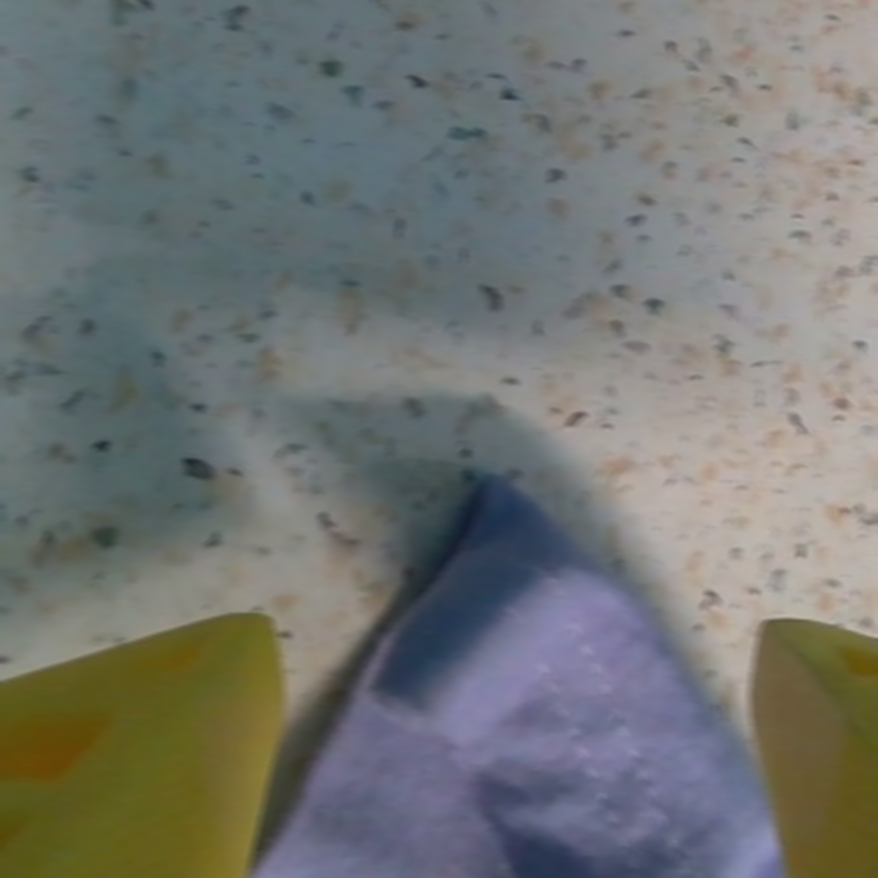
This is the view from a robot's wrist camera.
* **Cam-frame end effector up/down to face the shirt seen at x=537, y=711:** Down
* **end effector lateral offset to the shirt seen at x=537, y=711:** 0.3 cm right
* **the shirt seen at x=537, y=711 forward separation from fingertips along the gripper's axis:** 1.8 cm
